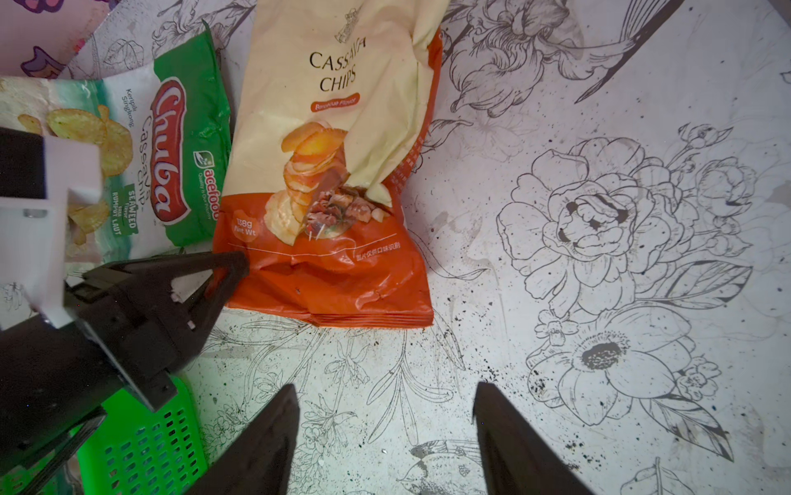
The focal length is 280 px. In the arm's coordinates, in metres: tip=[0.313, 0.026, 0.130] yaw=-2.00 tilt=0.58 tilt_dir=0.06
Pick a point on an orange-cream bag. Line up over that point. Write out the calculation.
Orange-cream bag: pixel (342, 76)
Spot straight below the gripper: (437, 320)
Offset right in the image ~ -0.061 m
Offset up in the image ~ 0.162 m
Image right, in the arm's axes = (cos(yaw), sin(yaw)) = (cos(-2.00), sin(-2.00)) = (-0.416, -0.909)
Image up, in the arm's axes = (-sin(yaw), cos(yaw)) = (0.909, -0.416)
Move = offset right * image right + offset up * image up = -0.061 * (-0.416, -0.909) + 0.162 * (0.909, -0.416) = (0.173, -0.012) m
Target = tip + move = (0.313, 0.026) + (0.173, -0.012) = (0.486, 0.014) m
Distance to move = sqrt(0.173**2 + (-0.012)**2) = 0.173 m
Lined up before the move (within 0.02 m)? 0.173 >= 0.02, so no
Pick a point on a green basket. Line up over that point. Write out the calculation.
Green basket: pixel (141, 456)
Spot straight below the gripper: (437, 320)
Offset right in the image ~ -0.221 m
Offset up in the image ~ -0.102 m
Image right, in the arm's axes = (cos(yaw), sin(yaw)) = (cos(-2.00), sin(-2.00)) = (-0.416, -0.909)
Image up, in the arm's axes = (-sin(yaw), cos(yaw)) = (0.909, -0.416)
Move = offset right * image right + offset up * image up = -0.221 * (-0.416, -0.909) + (-0.102) * (0.909, -0.416) = (-0.001, 0.243) m
Target = tip + move = (0.313, 0.026) + (-0.001, 0.243) = (0.312, 0.269) m
Distance to move = sqrt((-0.001)**2 + 0.243**2) = 0.243 m
Lined up before the move (within 0.02 m)? 0.243 >= 0.02, so no
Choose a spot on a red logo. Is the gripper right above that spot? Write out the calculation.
Red logo: pixel (169, 107)
Spot straight below the gripper: (437, 320)
Offset right in the image ~ -0.257 m
Offset up in the image ~ 0.178 m
Image right, in the arm's axes = (cos(yaw), sin(yaw)) = (cos(-2.00), sin(-2.00)) = (-0.416, -0.909)
Image up, in the arm's axes = (-sin(yaw), cos(yaw)) = (0.909, -0.416)
Move = offset right * image right + offset up * image up = -0.257 * (-0.416, -0.909) + 0.178 * (0.909, -0.416) = (0.269, 0.160) m
Target = tip + move = (0.313, 0.026) + (0.269, 0.160) = (0.582, 0.186) m
Distance to move = sqrt(0.269**2 + 0.160**2) = 0.313 m
Lined up (within 0.02 m)? 0.313 >= 0.02, so no
